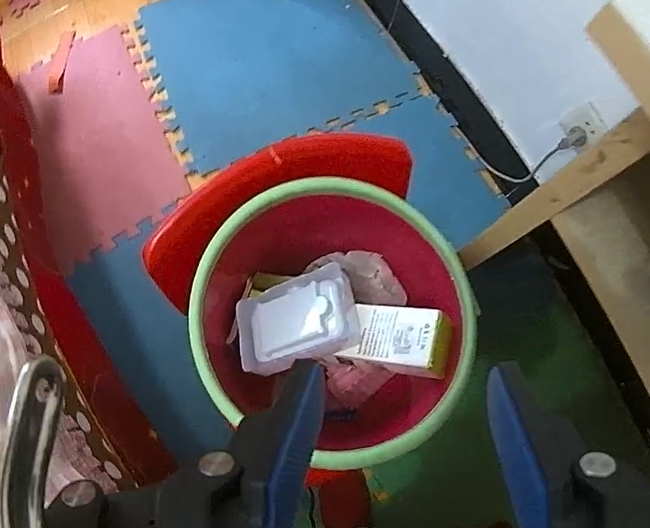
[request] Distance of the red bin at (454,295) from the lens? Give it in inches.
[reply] It's roughly 16.6 in from the lens.
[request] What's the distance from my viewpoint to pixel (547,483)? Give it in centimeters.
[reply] It's about 7.4 cm away.
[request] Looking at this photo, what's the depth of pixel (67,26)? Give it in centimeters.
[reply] Estimated at 100.4 cm.
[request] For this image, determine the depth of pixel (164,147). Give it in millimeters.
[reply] The depth is 949 mm.
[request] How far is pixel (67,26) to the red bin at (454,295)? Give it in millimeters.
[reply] Best guess: 1187 mm.
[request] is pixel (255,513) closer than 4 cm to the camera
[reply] no
